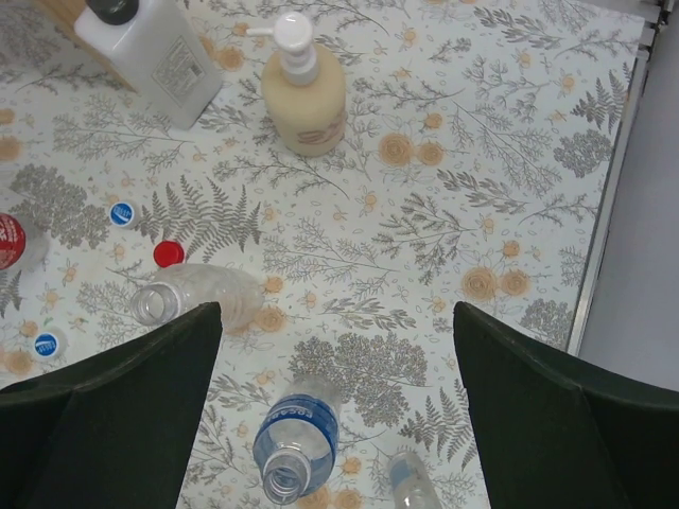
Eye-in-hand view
[request] From the jaws, how far left or right is the blue cap @ x=122, y=213, in cm? Answer in JSON. Count left as positive.
[reply] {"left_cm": 24.4}
[request] What lateral offset separates the red cap @ x=168, y=252 from the gripper's fingertips, in cm? Answer in JSON. Use signs: + is left.
[reply] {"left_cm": 19.4}
[request] Would a 10 centimetres advance of the TCP along its approach vector fall short of the red cap @ x=168, y=252? Answer in JSON.
[reply] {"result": true}
[request] Find the distance between the blue-label bottle and the camera. [cm] Answer in JSON.
[reply] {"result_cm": 30.0}
[request] How far forward is the blue cap @ x=122, y=213, measured from the fingertips along where the gripper points, in cm? Answer in JSON.
[reply] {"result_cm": 25.6}
[request] How far must the arm move sideways so the gripper is aligned with the blue-label bottle, in cm? Answer in JSON. Count left as positive.
[reply] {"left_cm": 2.9}
